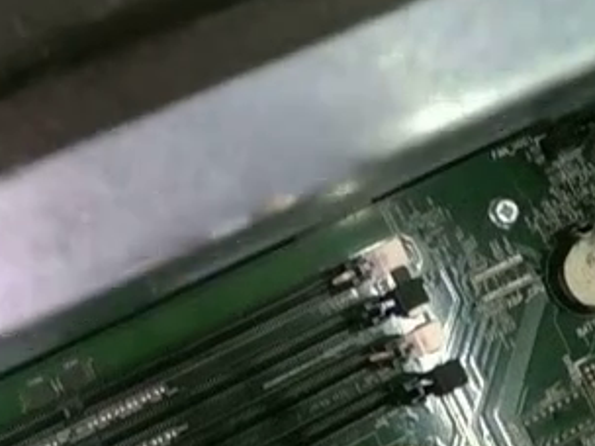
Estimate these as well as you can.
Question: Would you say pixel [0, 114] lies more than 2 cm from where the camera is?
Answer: yes

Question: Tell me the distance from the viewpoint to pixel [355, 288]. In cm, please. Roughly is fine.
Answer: 19 cm

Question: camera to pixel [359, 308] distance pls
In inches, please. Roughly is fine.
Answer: 7 in

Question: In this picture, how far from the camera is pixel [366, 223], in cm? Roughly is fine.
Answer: 20 cm

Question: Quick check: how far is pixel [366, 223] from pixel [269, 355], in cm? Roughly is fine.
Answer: 4 cm

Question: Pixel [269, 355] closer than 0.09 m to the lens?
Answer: no

